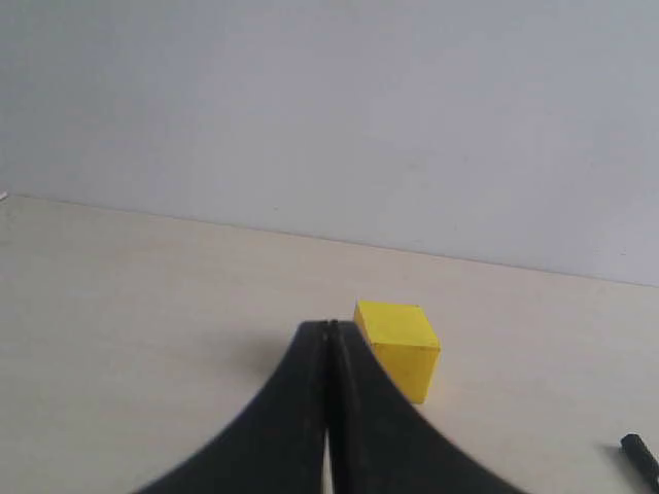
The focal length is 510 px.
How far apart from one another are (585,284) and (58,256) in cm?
65.9

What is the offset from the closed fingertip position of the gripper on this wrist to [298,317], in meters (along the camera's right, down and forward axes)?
(-0.032, 0.064, 0.402)

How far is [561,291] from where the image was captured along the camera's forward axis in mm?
661

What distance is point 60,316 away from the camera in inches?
18.44

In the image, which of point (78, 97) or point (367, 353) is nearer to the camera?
point (367, 353)

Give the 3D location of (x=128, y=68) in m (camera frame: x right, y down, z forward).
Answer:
(-0.239, -0.187, 0.613)

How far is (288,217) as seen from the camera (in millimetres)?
698

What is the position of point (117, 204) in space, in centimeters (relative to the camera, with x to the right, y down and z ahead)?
(-28.7, -2.7, 69.7)

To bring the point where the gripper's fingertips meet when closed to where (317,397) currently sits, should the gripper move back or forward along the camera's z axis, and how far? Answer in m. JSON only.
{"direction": "back", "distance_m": 0.035}

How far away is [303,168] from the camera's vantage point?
2.178ft

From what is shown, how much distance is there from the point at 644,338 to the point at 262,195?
0.489m

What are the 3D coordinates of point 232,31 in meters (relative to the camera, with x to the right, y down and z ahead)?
(-0.110, -0.223, 0.590)

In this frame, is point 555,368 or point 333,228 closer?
point 555,368

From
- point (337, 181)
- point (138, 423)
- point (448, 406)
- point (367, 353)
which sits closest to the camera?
point (367, 353)

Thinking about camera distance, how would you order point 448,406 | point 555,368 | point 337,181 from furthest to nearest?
point 337,181, point 555,368, point 448,406

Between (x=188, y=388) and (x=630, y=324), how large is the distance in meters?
0.509

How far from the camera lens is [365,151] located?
0.650 m

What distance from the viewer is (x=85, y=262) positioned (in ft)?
1.846

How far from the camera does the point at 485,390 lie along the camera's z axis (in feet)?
1.497

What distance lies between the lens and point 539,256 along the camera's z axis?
71.6 cm

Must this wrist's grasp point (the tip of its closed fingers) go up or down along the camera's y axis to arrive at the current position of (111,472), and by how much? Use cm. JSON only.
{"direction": "down", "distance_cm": 12.8}

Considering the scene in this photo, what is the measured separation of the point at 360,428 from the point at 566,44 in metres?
0.623

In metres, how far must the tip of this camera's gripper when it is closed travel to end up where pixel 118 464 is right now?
0.285

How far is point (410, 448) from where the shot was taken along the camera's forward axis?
0.069 meters

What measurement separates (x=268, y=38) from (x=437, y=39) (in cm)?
19.5

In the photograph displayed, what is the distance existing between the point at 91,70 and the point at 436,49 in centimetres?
41.2

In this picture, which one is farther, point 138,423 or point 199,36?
point 199,36
